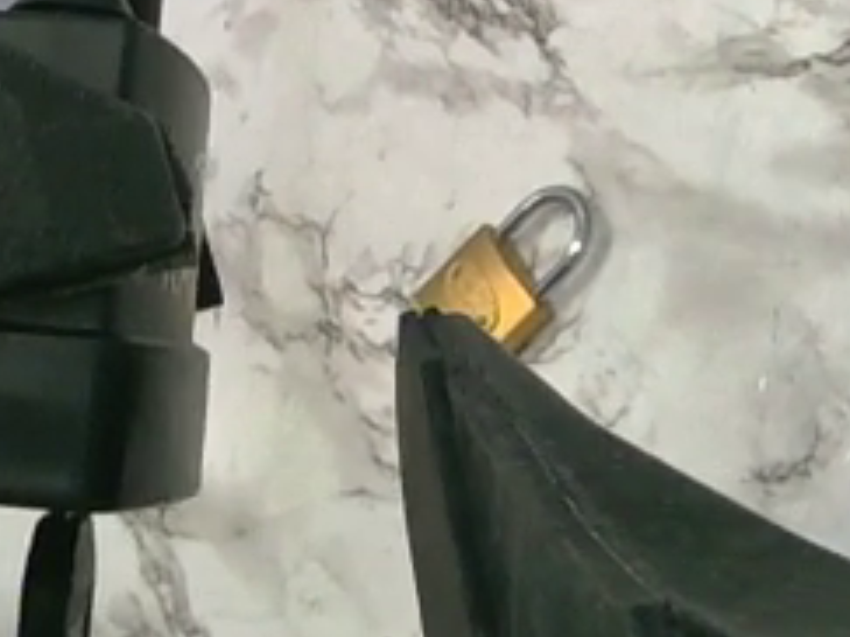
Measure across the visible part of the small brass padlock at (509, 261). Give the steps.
Real size ≈ 2.8 cm
Endpoints: (479, 231), (548, 300)
Size in the image = √((548 − 479)² + (300 − 231)²) = 98 px
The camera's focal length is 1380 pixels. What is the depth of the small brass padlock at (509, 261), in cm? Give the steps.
Depth = focal length × real size ÷ size in the image = 1380 × 2.8 ÷ 98 = 39.4 cm
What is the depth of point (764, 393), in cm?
31.4
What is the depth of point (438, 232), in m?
0.421
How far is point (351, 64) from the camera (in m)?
0.491
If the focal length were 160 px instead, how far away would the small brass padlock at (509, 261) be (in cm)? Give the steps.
Depth = focal length × real size ÷ size in the image = 160 × 2.8 ÷ 98 = 4.6 cm
